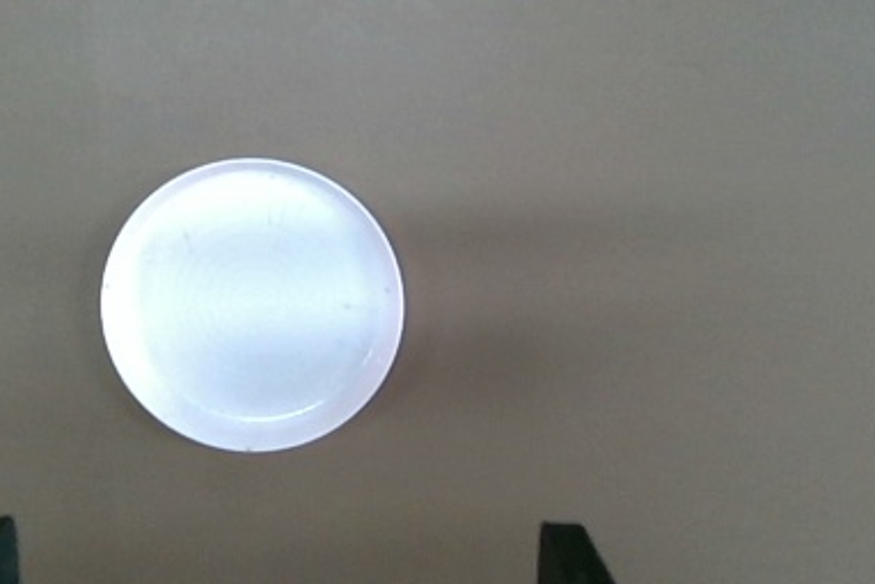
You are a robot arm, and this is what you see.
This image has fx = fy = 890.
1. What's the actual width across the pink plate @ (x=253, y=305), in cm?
The span of the pink plate @ (x=253, y=305) from edge to edge is 18.5 centimeters.
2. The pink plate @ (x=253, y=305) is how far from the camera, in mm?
Seen from the camera, the pink plate @ (x=253, y=305) lies at a depth of 561 millimeters.
